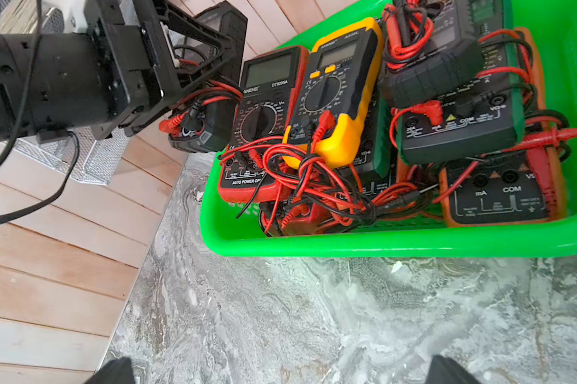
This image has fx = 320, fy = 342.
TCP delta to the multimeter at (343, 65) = 2.0 inches to the right, 2.3 inches up, 9.5 inches forward
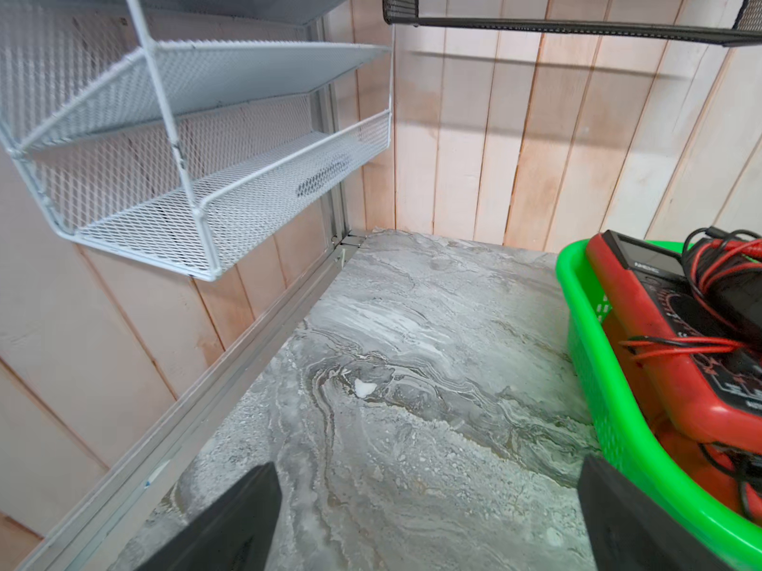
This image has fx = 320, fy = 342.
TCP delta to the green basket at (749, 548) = 5.0 inches to the right, 2.2 inches down, 0.3 inches forward
